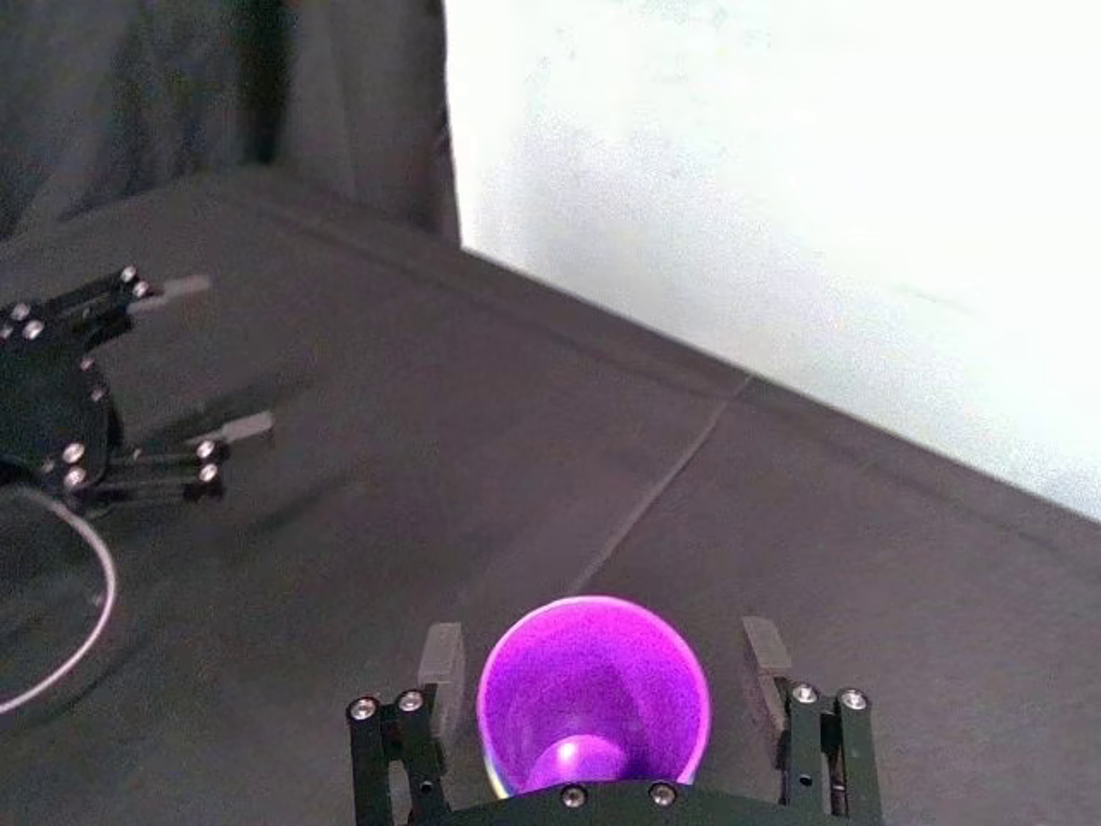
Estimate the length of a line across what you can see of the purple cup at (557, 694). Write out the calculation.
Actual size: about 6.9 cm
Opposite edges: (476, 701), (706, 684)
Size in pixels = sqrt((706 - 476)^2 + (701 - 684)^2) = 231 px
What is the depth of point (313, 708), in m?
0.289
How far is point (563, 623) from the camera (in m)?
0.230
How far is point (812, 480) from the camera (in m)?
0.385
